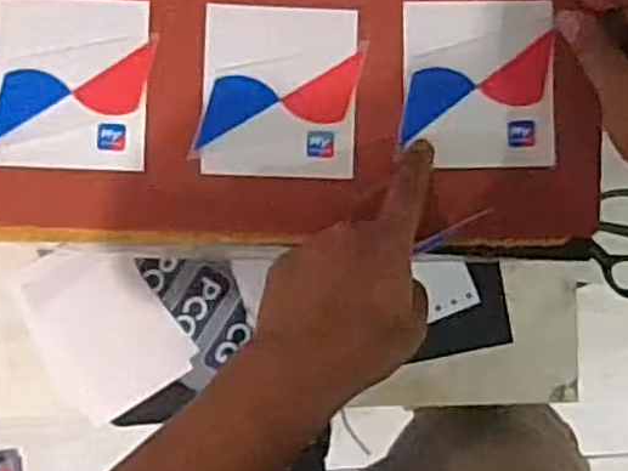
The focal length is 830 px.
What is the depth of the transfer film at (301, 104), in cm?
49.3
